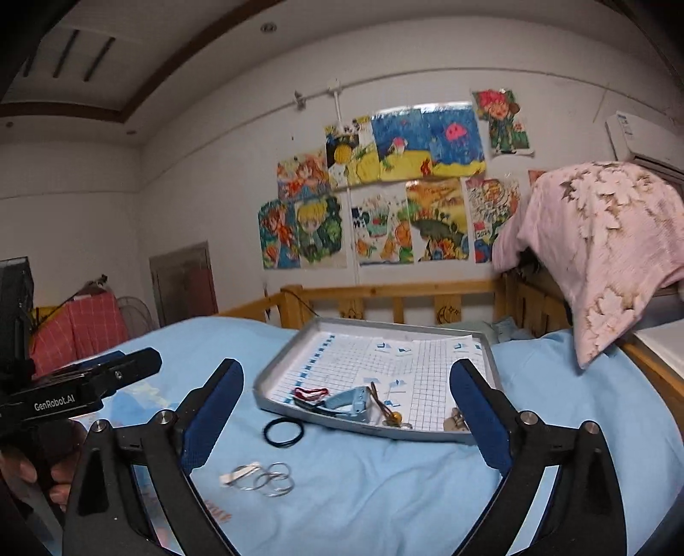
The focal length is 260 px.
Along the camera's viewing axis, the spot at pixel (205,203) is 1.545 m out.
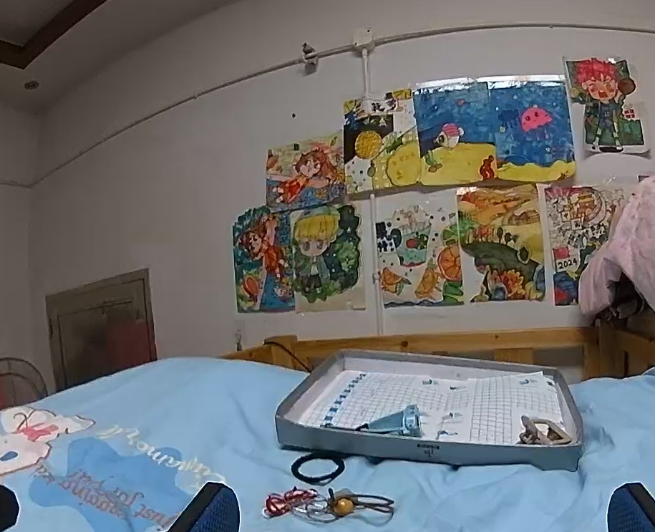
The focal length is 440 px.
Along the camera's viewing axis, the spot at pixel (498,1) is 1.317 m out.
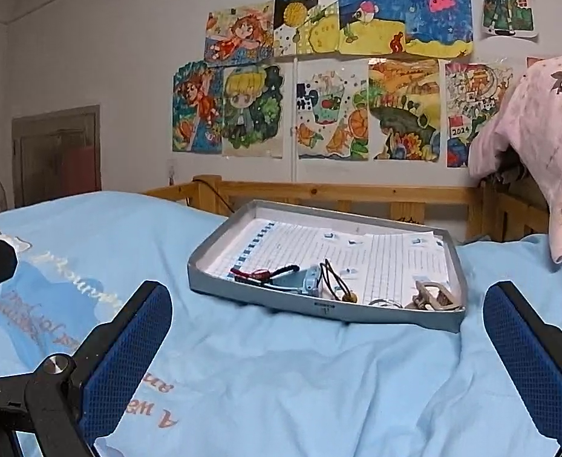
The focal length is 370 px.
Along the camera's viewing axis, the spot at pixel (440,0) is 1.057 m out.
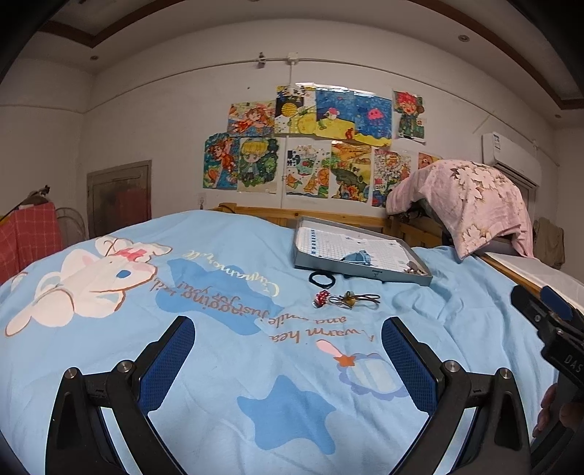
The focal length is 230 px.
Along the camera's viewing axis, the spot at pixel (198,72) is 1.141 m out.
